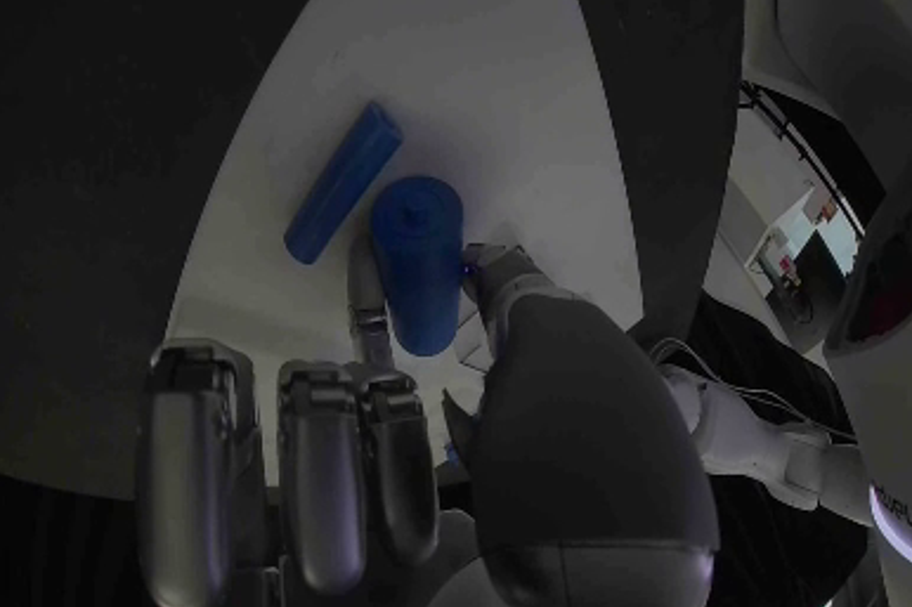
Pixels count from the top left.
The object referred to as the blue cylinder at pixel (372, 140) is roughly 5 cm long.
